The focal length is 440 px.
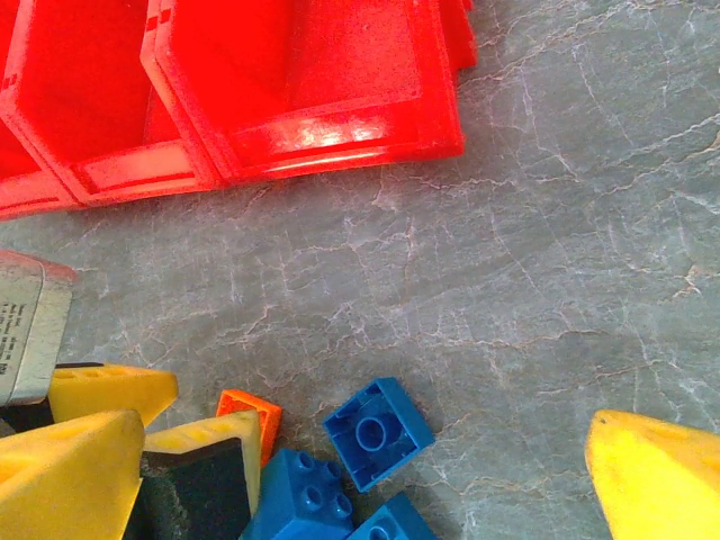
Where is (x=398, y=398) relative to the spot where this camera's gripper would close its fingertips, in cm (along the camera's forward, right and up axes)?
(8.5, 1.4, -1.9)

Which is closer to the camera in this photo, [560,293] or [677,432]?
[677,432]

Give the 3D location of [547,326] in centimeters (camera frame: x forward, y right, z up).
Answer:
(17.2, 7.2, -2.4)

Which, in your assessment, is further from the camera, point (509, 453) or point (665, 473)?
point (509, 453)

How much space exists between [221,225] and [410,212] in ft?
0.392

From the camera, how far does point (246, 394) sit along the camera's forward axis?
22.4 cm

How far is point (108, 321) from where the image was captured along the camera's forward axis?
292 mm

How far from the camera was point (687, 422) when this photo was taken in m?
0.147

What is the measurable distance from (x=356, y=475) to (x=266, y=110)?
0.604 ft

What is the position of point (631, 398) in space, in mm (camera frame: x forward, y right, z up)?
(155, 95, -47)

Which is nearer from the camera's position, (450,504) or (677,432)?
(677,432)

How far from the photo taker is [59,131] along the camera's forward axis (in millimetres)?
255

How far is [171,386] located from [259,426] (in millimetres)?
76

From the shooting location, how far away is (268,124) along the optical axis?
0.195 meters

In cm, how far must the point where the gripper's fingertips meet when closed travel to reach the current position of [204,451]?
8.3

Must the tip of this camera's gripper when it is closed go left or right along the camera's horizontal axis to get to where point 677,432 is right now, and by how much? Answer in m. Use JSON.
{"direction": "right", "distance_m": 0.057}

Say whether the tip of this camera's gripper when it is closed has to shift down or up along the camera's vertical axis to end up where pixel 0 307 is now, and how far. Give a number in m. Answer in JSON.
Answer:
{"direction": "up", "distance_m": 0.023}

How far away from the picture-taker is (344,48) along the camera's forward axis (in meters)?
0.239

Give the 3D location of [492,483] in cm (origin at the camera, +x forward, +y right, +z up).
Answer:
(17.1, 5.0, -8.5)

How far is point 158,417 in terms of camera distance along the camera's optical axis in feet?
0.843

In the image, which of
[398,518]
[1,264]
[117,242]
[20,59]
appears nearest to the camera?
[1,264]

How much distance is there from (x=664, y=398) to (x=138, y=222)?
30.4cm

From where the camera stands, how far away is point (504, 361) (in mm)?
177

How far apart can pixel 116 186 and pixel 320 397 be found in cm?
17.6

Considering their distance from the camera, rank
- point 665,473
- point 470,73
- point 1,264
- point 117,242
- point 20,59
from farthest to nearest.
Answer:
1. point 117,242
2. point 20,59
3. point 470,73
4. point 1,264
5. point 665,473

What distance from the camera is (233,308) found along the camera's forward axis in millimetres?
245

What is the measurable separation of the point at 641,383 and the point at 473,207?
93 mm
